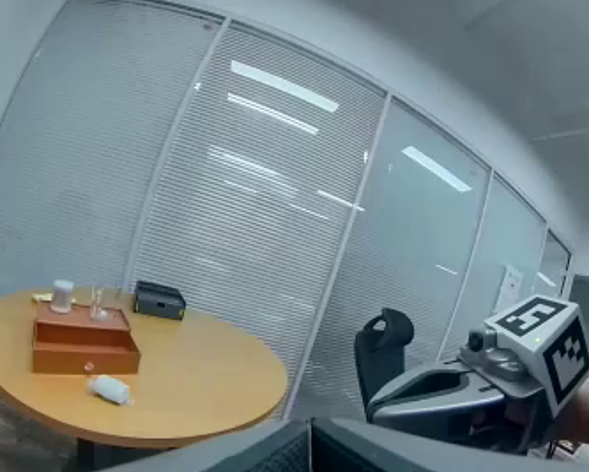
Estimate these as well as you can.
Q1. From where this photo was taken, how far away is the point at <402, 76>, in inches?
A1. The point at <402, 76> appears at a camera distance of 66.3 in.

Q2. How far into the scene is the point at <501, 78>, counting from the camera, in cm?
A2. The estimated depth of the point at <501, 78> from the camera is 185.3 cm.

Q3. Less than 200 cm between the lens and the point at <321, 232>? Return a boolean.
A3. True

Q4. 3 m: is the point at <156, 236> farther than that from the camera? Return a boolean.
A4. False

